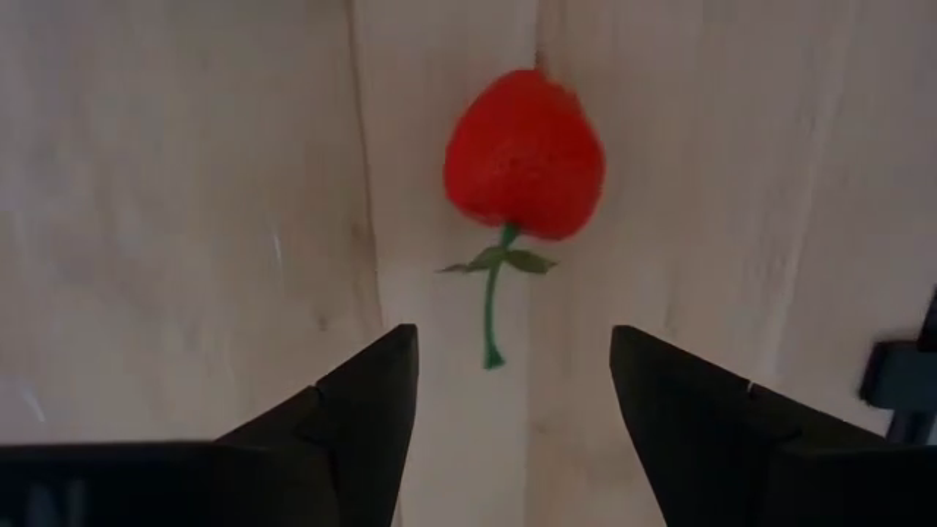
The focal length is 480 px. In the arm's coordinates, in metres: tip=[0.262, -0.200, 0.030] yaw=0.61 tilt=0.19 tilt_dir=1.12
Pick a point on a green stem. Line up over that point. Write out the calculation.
Green stem: pixel (508, 233)
Spot straight below the gripper: (481, 292)
Error right in the image ≈ 0.003 m
Error up in the image ≈ 0.024 m
Image right, in the arm's axes = (cos(yaw), sin(yaw)) = (cos(0.61), sin(0.61)) = (0.820, 0.573)
Image up, in the arm's axes = (-sin(yaw), cos(yaw)) = (-0.573, 0.820)
Move = error right · image right + error up · image up = 0.003 · (0.820, 0.573) + 0.024 · (-0.573, 0.820) = (-0.011, 0.021) m
New position = tip + move = (0.262, -0.200) + (-0.011, 0.021) = (0.251, -0.179) m
Length of the move = √((-0.011)² + 0.021²) = 0.024 m
Lined up before the move (within 0.02 m)? 0.024 ≥ 0.02, so no
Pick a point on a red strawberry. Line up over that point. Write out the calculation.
Red strawberry: pixel (524, 160)
Spot straight below the gripper: (481, 292)
Error right in the image ≈ 0.005 m
Error up in the image ≈ 0.042 m
Image right, in the arm's axes = (cos(yaw), sin(yaw)) = (cos(0.61), sin(0.61)) = (0.820, 0.573)
Image up, in the arm's axes = (-sin(yaw), cos(yaw)) = (-0.573, 0.820)
Move = error right · image right + error up · image up = 0.005 · (0.820, 0.573) + 0.042 · (-0.573, 0.820) = (-0.020, 0.037) m
New position = tip + move = (0.262, -0.200) + (-0.020, 0.037) = (0.242, -0.163) m
Length of the move = √((-0.020)² + 0.037²) = 0.042 m
Lined up before the move (within 0.02 m)? 0.042 ≥ 0.02, so no
